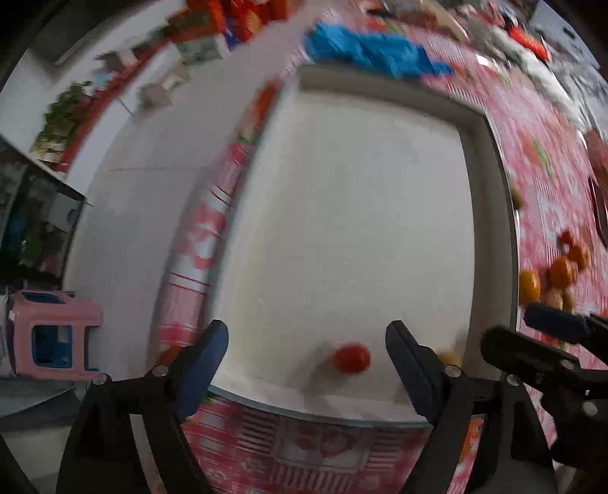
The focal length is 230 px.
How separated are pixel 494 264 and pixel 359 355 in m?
0.139

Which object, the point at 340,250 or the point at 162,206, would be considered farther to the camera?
the point at 162,206

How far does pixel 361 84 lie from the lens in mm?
190

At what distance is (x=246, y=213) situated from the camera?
159mm

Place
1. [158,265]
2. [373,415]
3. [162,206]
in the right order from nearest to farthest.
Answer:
[373,415], [158,265], [162,206]

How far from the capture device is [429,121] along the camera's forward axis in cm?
19.6

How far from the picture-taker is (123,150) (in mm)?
918

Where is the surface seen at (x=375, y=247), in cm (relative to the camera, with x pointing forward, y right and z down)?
(16.6, 5.0, -0.9)

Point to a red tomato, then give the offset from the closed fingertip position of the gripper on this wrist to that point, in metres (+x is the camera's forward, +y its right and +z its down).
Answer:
(351, 359), offset (0.007, 0.029, 0.029)

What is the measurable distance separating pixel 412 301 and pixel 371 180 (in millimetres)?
101

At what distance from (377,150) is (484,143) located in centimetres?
12.9

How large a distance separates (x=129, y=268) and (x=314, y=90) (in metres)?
0.926

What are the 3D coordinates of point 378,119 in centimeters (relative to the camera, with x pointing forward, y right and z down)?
(19.5, 7.1, -13.9)

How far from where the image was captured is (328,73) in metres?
0.185

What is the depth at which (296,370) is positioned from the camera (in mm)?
148

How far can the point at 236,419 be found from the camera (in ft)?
0.468

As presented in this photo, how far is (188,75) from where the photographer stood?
1.018 m

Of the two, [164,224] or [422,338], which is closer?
[422,338]
